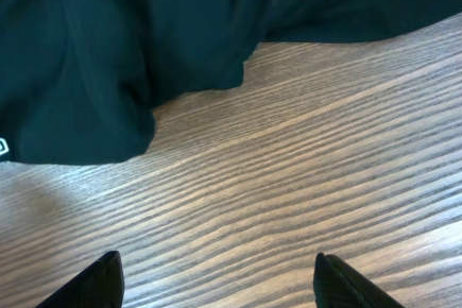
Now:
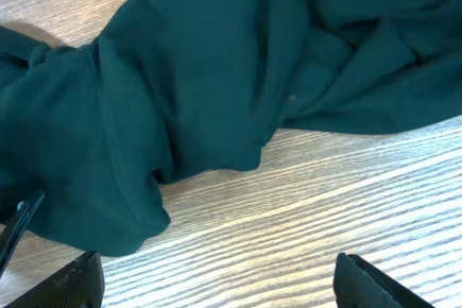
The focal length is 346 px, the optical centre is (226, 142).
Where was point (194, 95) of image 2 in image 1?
[165, 4]
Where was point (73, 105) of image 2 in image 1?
[32, 24]
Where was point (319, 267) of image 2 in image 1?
[311, 187]
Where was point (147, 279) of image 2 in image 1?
[136, 210]
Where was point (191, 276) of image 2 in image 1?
[180, 204]
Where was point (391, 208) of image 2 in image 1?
[386, 122]
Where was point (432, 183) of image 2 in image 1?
[431, 92]
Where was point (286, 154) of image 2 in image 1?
[272, 70]
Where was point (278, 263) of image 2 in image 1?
[269, 186]
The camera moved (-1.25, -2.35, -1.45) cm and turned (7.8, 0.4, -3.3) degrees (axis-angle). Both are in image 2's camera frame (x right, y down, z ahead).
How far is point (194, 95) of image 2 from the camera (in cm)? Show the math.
In image 1: (165, 4)
Lens distortion: small
Corrected for the turn = (165, 4) rotated by (-7.8, -0.4, 3.3) degrees = (172, 53)
Disparity in y = 53 - 95 = -42 px
Pixels from centre = 53 - 142 = -89 px
Depth = (focal length * move down - pixels from centre * move ahead) / disparity = (346 * (-2.35) - (-89) * (-1.45)) / (-42) = (-813.1 - 129.05) / (-42) = -942.15 / (-42) = 22.4 cm
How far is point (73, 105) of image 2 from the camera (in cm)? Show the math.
In image 1: (32, 24)
Lens distortion: small
Corrected for the turn = (32, 24) rotated by (-7.8, -0.4, 3.3) degrees = (42, 64)
Disparity in y = 64 - 105 = -41 px
Pixels from centre = 64 - 142 = -78 px
Depth = (focal length * move down - pixels from centre * move ahead) / disparity = (346 * (-2.35) - (-78) * (-1.45)) / (-41) = (-813.1 - 113.1) / (-41) = -926.2 / (-41) = 22.6 cm
